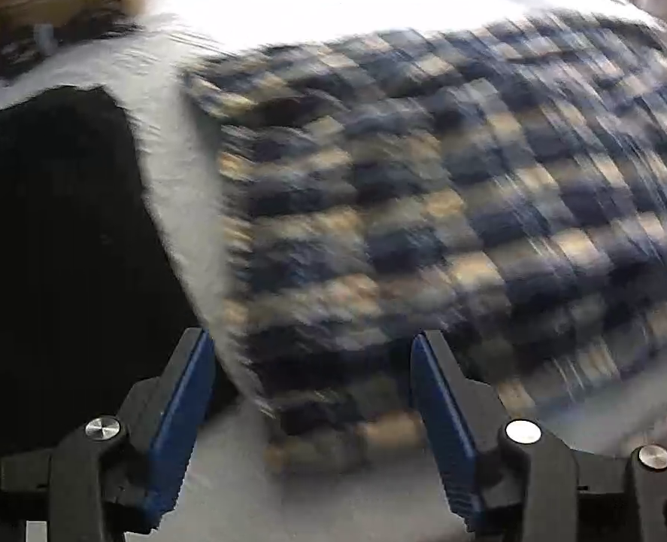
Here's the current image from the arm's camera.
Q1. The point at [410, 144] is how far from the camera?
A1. 22.7 cm.

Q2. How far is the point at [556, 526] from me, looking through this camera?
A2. 5.6 cm.

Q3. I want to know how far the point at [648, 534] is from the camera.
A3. 5.0 cm.

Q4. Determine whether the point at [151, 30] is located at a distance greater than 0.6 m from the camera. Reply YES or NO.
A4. NO.

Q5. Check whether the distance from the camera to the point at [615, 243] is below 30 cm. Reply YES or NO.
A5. YES.

